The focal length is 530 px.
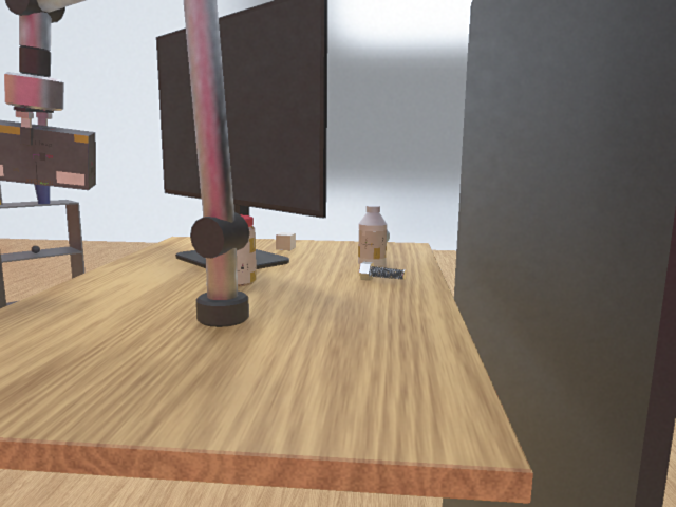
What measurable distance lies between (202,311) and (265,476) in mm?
336

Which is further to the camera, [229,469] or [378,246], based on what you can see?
[378,246]

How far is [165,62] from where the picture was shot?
124.7cm

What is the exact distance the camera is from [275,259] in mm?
1119

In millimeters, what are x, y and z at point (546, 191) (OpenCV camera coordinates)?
(250, -74, 638)

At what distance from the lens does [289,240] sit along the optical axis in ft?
4.127

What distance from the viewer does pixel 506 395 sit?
0.809 metres

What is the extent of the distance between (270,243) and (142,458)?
0.935m

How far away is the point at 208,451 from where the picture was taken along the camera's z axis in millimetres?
435

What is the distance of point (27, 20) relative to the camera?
79.3 cm

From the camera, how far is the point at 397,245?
1346mm

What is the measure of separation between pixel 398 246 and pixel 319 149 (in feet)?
1.635

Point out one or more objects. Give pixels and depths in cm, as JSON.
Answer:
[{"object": "cube", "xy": [285, 241], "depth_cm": 126.1}, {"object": "monitor", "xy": [258, 112], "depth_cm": 100.8}, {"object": "bolt", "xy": [379, 273], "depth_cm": 98.1}, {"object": "bottle", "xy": [372, 237], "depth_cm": 109.6}]

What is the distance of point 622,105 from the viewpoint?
17.30 inches

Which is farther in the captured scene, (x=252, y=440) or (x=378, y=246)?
(x=378, y=246)

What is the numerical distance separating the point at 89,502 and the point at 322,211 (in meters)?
1.277

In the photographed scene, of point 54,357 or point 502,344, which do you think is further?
point 502,344

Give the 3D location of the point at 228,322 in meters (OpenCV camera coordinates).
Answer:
(-0.149, 0.094, 0.726)
